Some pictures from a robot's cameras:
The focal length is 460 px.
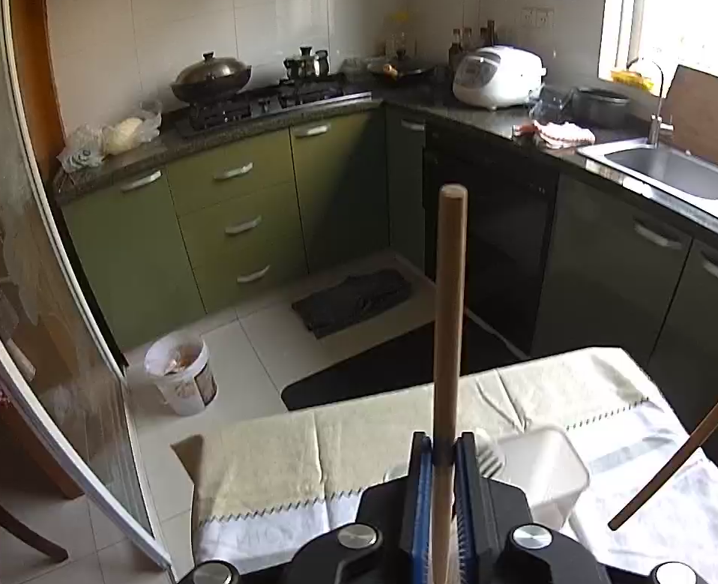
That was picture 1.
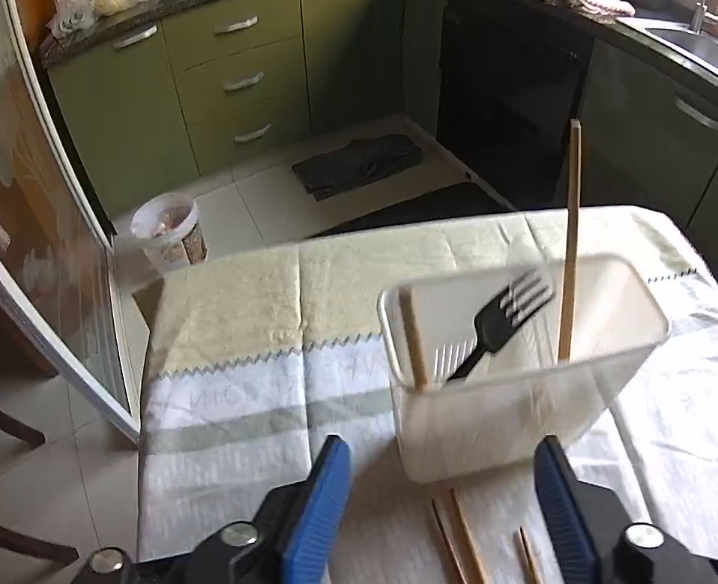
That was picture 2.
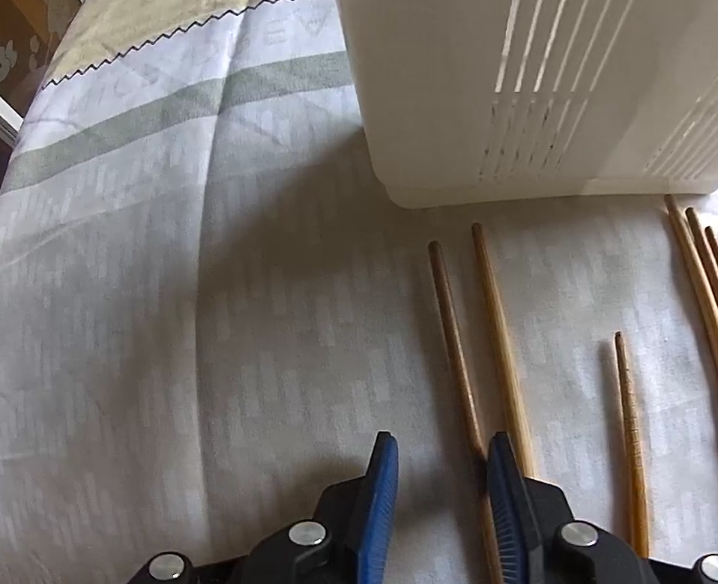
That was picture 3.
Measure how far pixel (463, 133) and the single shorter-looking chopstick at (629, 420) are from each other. 0.3 ft
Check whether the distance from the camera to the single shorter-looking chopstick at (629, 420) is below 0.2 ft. No
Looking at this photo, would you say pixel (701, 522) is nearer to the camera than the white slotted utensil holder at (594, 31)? No
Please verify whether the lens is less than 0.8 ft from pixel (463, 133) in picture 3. Yes
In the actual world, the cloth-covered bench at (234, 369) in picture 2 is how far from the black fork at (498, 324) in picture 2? 0.8 ft
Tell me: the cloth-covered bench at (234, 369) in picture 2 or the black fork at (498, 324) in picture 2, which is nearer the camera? The black fork
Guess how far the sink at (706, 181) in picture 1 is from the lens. 3.3 ft
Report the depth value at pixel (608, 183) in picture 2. 3.4 ft
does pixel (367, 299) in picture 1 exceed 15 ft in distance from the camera No
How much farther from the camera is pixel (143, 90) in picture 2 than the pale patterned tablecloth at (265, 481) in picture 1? 2.8 ft
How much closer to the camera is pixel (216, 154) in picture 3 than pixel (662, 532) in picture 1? 0.6 ft
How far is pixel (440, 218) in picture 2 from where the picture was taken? 5.1 ft
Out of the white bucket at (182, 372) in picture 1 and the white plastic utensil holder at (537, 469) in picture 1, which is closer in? The white plastic utensil holder
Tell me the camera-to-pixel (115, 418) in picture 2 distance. 3.2 ft
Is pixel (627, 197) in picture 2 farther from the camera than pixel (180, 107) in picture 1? No
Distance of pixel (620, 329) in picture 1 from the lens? 3.5 ft
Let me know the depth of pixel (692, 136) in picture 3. 0.3 ft
